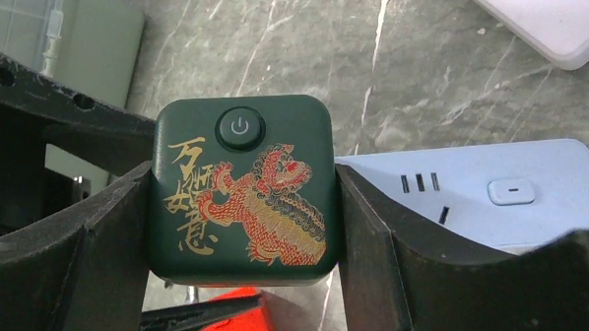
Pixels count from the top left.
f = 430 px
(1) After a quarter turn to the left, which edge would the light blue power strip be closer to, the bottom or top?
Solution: Top
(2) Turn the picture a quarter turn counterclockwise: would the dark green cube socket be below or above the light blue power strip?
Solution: Below
